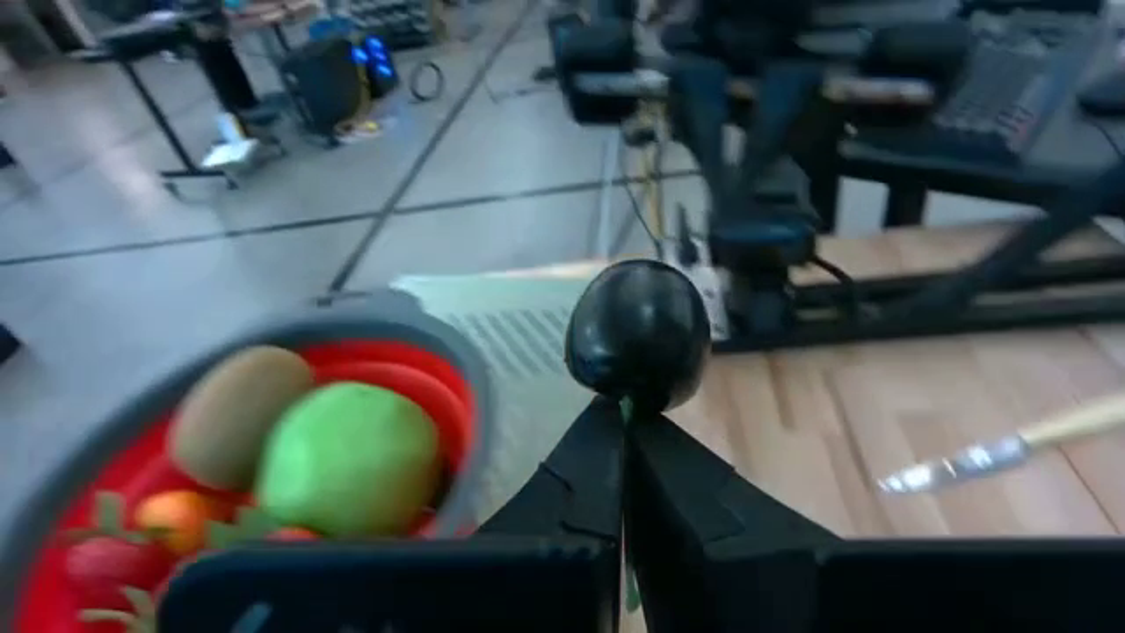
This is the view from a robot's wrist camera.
**Could you tell me whether the small dark round fruit at (637,334) would fit into a gap 6 centimetres wide? Reply YES or NO.**
YES.

**Where along the depth axis is the green fruit at (348,461), counting from the camera? I need it in centimeters. Just the number.**
22.9

